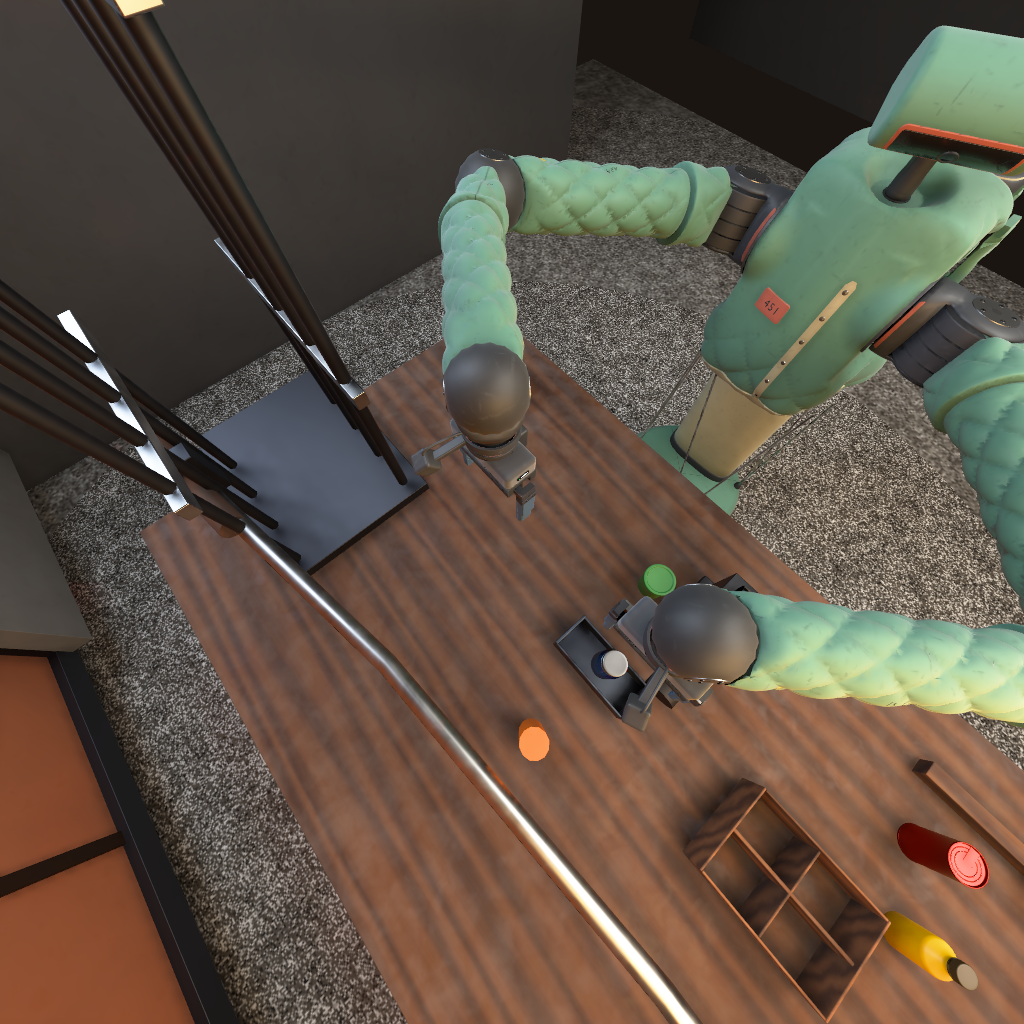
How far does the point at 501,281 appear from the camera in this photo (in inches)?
18.46

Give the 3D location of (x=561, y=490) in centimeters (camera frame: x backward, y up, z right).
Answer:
(-97.0, 5.1, 11.7)

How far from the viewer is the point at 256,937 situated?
1320 mm

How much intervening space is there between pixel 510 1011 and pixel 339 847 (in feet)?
1.189

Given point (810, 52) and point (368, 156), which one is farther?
point (810, 52)

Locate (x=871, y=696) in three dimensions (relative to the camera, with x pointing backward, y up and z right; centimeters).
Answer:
(-35.8, -16.1, 31.4)

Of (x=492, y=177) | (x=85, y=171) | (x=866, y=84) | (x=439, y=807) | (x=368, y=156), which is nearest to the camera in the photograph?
(x=492, y=177)

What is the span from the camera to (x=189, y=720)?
1.559 meters

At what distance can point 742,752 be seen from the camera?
0.764m

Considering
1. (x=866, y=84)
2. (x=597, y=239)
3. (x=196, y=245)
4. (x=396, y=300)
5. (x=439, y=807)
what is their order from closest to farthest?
(x=439, y=807) < (x=196, y=245) < (x=396, y=300) < (x=597, y=239) < (x=866, y=84)

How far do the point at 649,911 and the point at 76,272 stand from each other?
8.377ft

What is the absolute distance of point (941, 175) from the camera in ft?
2.179

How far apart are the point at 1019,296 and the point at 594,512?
3277mm

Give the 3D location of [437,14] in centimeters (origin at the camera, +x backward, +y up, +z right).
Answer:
(-168.6, 204.6, -30.6)

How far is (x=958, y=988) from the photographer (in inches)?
25.23

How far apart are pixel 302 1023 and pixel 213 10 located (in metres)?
3.168

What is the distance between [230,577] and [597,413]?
0.937 m

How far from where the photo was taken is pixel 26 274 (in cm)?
144.3

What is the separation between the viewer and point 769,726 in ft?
2.558

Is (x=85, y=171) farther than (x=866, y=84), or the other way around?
(x=866, y=84)

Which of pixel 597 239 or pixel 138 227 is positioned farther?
pixel 597 239

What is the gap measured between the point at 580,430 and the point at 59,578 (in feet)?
6.538

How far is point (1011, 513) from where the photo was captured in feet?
1.776
